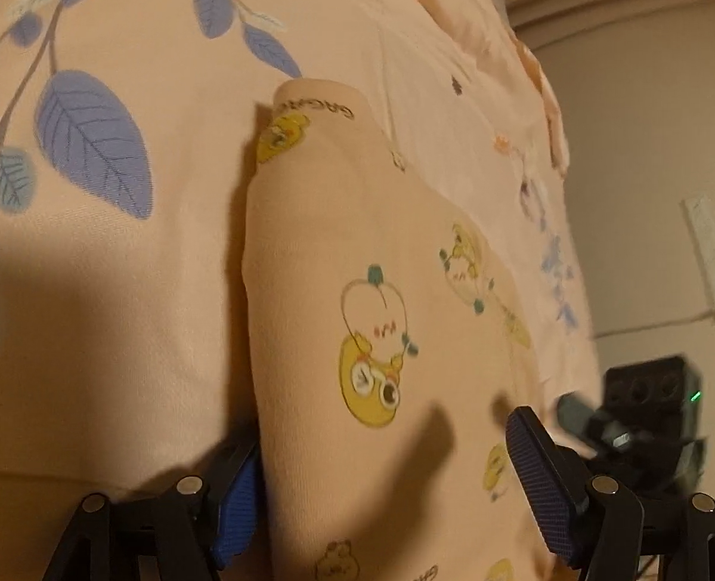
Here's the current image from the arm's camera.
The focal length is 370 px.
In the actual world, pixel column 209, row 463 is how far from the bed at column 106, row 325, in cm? The distance separating pixel column 209, row 463 and the bed at column 106, row 325 is roughly 4.3 cm.
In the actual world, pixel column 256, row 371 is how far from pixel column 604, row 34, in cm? The distance separating pixel column 256, row 371 and pixel column 604, row 34 is roughly 178.2 cm.
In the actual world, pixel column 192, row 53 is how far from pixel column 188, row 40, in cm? The distance separating pixel column 192, row 53 and pixel column 188, row 40 is roughly 0.8 cm.
